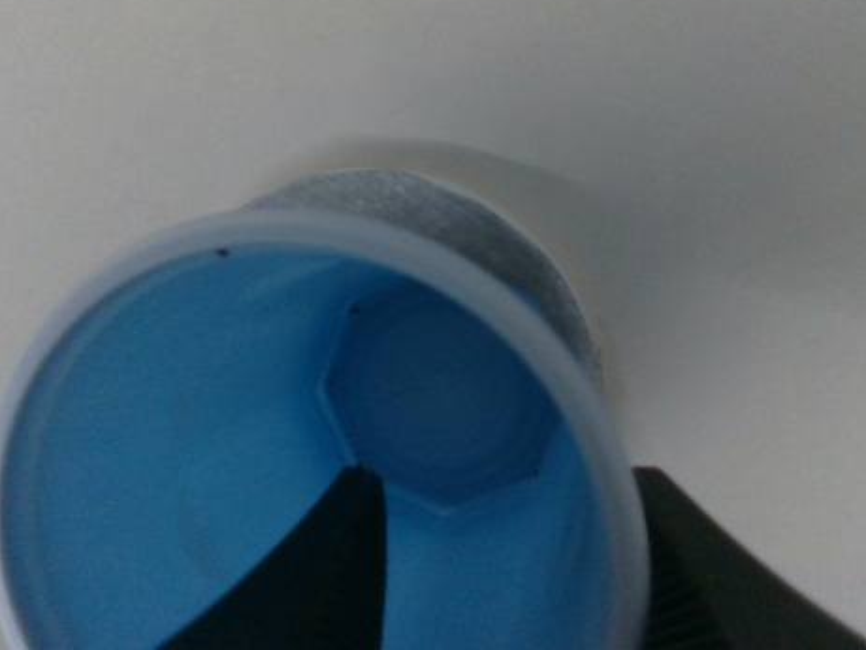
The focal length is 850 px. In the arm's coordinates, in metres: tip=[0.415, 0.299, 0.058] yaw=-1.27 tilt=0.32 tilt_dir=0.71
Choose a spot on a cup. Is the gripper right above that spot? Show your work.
Cup: at (187, 441)
Going straight down, the gripper lands at: (508, 477)
Gap right in the image ≈ -0.050 m
Gap up in the image ≈ 0.010 m
Image right, in the arm's axes = (cos(yaw), sin(yaw)) = (cos(-1.27), sin(-1.27)) = (0.296, -0.955)
Image up, in the arm's axes = (-sin(yaw), cos(yaw)) = (0.955, 0.296)
Move = gap right × image right + gap up × image up = -0.050 × (0.296, -0.955) + 0.010 × (0.955, 0.296) = (-0.005, 0.051) m
New position = tip + move = (0.415, 0.299) + (-0.005, 0.051) = (0.410, 0.350) m
Distance to move = √((-0.005)² + 0.051²) = 0.051 m
Lined up (within 0.02 m)? 0.051 ≥ 0.02, so no
